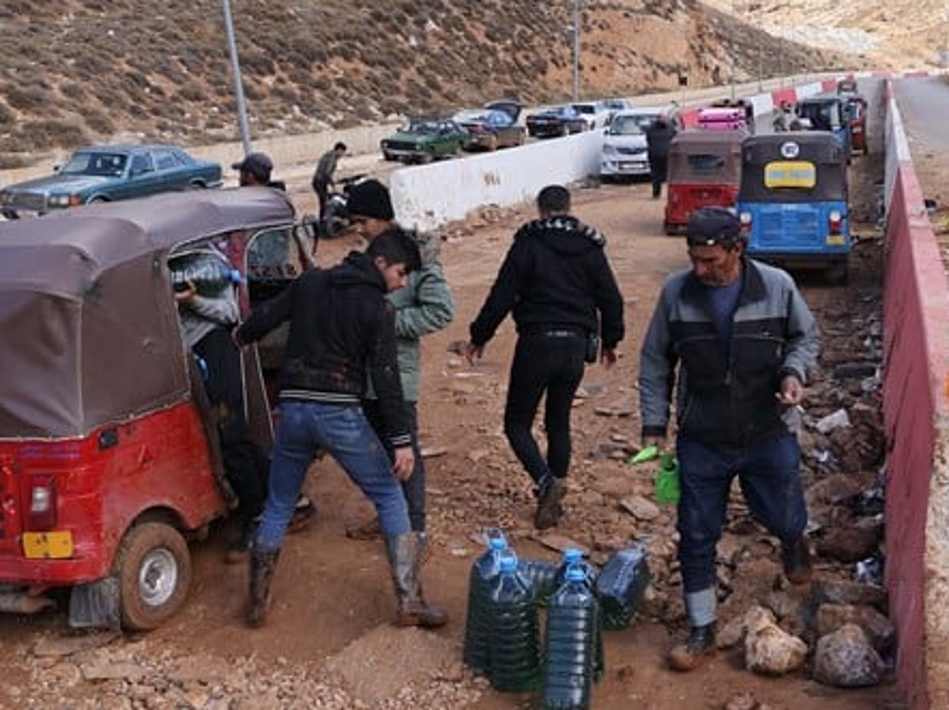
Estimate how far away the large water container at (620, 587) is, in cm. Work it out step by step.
Endpoints: (624, 547), (624, 627)
True size ≈ 36.8 cm
Apparent size = 627 − 547 = 80 px
Focal length ≈ 1130 px
Depth = focal length × true size / apparent size = 1130 × 36.8 / 80 = 519.8 cm
